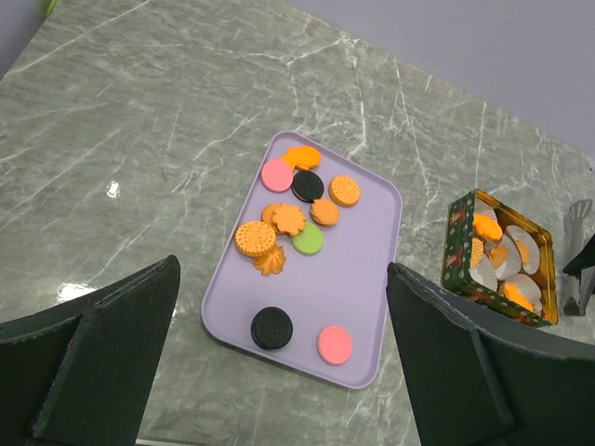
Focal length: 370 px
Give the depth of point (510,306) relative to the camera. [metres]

About 0.509 metres

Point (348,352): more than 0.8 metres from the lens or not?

No

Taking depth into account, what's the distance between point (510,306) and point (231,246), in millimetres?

About 397 millimetres

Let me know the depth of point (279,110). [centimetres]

About 55.2 centimetres

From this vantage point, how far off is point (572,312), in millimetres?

About 627 millimetres

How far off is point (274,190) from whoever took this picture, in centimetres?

About 47.8 centimetres

